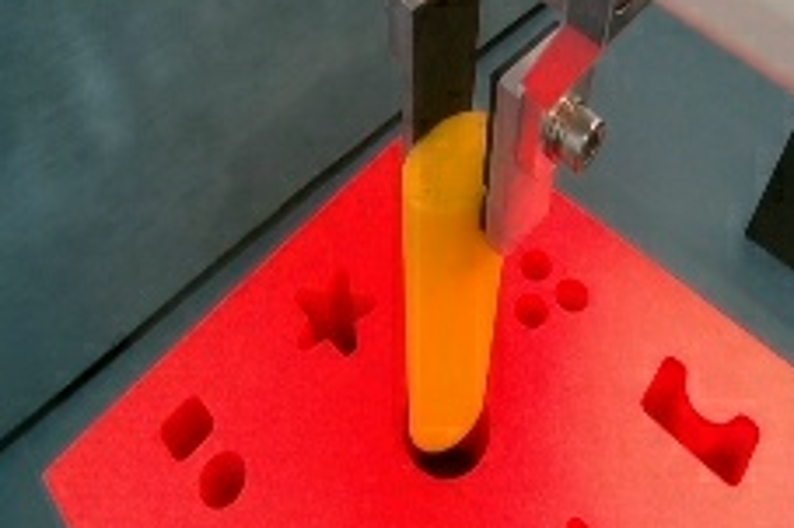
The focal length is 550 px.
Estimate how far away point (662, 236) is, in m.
0.332
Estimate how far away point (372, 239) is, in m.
0.267
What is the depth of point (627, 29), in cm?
43.5
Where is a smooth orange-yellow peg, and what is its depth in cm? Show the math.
Pixel: (452, 274)
Endpoints: (446, 121), (457, 442)
Size in the image = √((457 − 446)² + (442 − 121)²) = 321 px
Real size ≈ 9.8 cm
Depth = focal length × real size / size in the image = 550 × 9.8 / 321 = 16.8 cm
